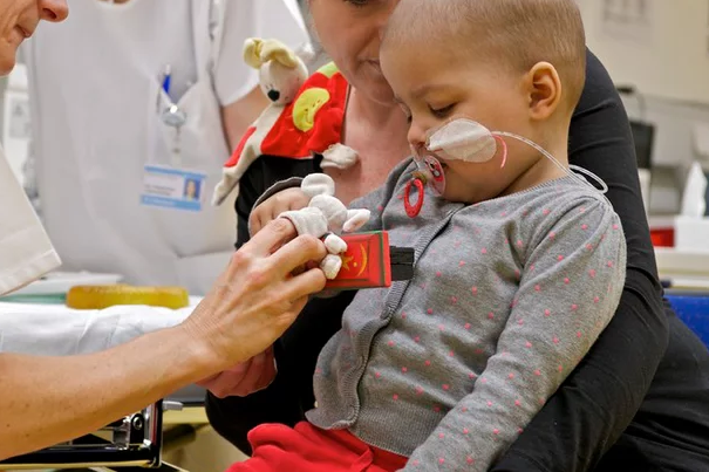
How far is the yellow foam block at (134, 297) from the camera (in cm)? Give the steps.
Edges: (65, 296), (189, 296)
True size ~ 20.6 cm
Apparent size = 189 - 65 = 124 px
Focal length ~ 1270 px
Distance = focal length * true size / apparent size = 1270 * 20.6 / 124 = 211.0 cm
